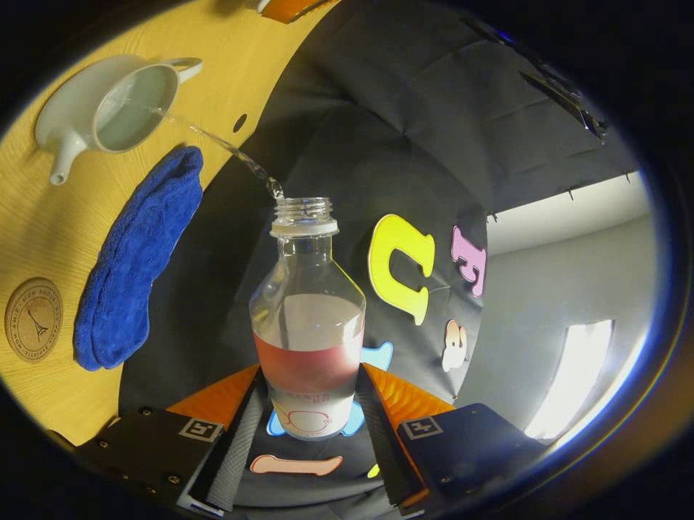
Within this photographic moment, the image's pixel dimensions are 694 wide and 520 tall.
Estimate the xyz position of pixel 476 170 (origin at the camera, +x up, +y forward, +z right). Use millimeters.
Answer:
(443, 833, 590)

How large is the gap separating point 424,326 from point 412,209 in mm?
458

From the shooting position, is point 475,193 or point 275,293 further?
point 475,193

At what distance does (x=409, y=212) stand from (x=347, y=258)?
12.11 inches

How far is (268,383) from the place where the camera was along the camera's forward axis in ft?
0.364

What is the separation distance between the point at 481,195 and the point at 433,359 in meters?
0.881

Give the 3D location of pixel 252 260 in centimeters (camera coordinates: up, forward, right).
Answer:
(0.0, 47.5, -20.5)

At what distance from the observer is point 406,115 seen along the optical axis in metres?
0.633

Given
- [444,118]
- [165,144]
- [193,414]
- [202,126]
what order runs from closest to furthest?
[193,414]
[165,144]
[202,126]
[444,118]

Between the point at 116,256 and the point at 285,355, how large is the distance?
230mm

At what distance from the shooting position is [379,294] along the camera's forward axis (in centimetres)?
63.0

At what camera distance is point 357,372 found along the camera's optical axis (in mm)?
122

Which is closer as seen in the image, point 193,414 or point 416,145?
point 193,414

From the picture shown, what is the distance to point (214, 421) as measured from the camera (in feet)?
0.203

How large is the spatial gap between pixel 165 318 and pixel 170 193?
0.988 ft

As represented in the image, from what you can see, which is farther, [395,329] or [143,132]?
[395,329]

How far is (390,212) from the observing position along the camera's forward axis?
0.695 meters

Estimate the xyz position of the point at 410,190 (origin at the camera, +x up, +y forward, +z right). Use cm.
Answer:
(27.2, 75.2, 22.9)

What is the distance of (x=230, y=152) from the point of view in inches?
18.51

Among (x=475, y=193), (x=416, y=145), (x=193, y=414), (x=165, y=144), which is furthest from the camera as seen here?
(x=475, y=193)

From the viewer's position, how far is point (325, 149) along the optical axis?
1.875ft

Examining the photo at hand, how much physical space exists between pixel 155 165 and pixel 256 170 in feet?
1.182

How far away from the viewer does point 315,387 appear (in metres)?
0.101
